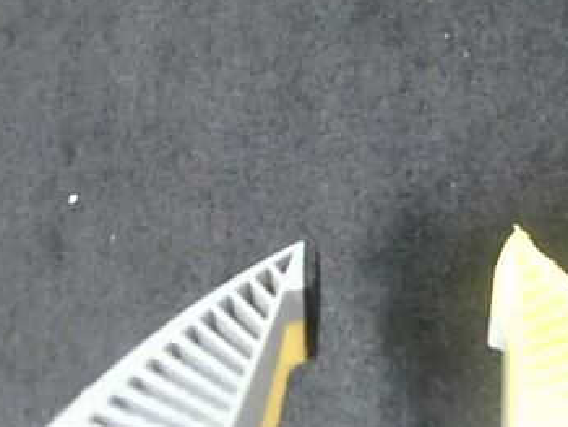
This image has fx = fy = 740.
How far away does the point at 208,374 sit from the point where this was shot? Use inches.
=> 3.9 in
How far away does the point at 0,25 sit from the point where this was shot? Use inches.
=> 6.6 in
How far away does the point at 443,302 sit from the point where this was shot? Use inches.
=> 5.3 in
How far away does the point at 422,244 sit from the point where this was shot? Use inches.
=> 5.3 in
How far away does the point at 473,101 sit from the point where this was shot? Use inches.
=> 5.2 in
